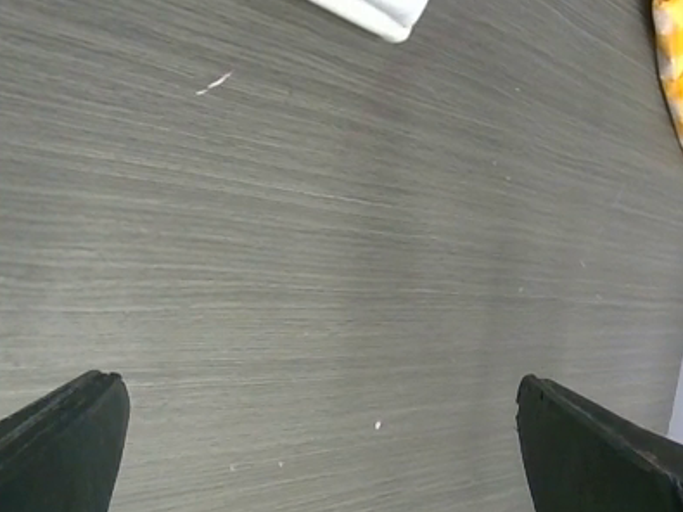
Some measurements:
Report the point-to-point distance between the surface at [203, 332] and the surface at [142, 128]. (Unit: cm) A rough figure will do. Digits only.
10
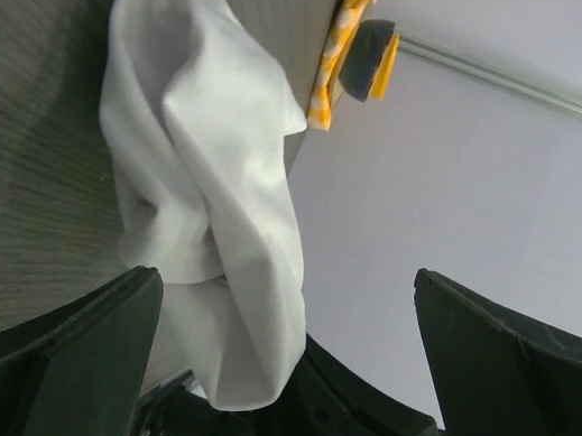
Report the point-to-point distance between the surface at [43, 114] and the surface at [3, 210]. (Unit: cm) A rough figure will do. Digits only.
4
